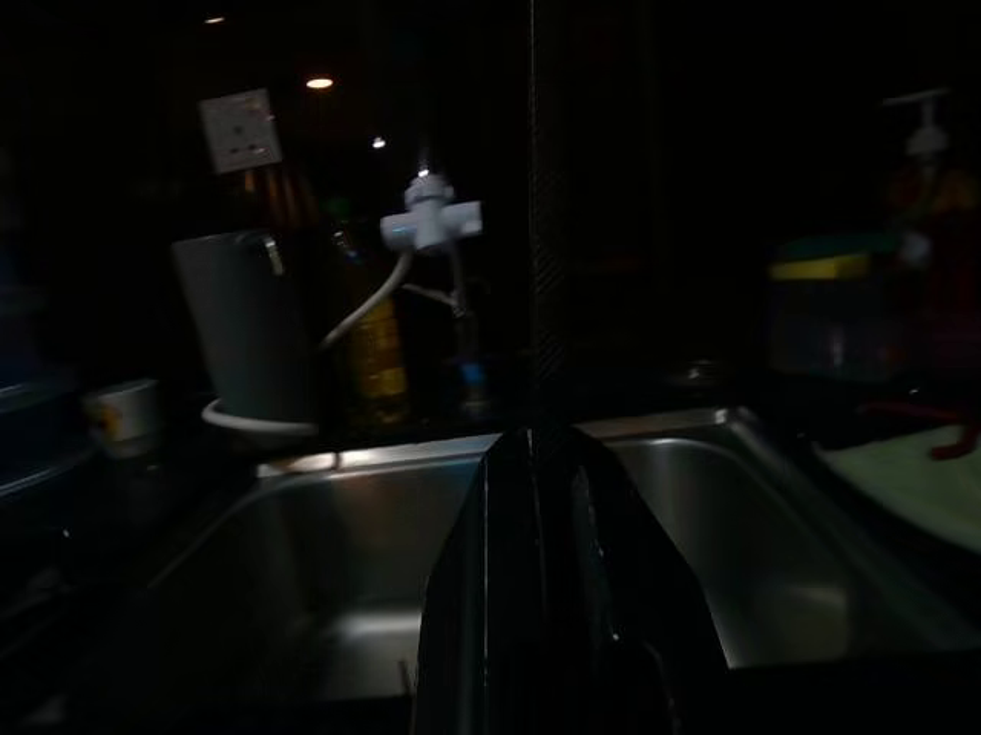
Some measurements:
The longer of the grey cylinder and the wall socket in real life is the grey cylinder.
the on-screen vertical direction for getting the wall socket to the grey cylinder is down
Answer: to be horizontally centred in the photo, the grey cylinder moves right.
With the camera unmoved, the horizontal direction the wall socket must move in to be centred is right.
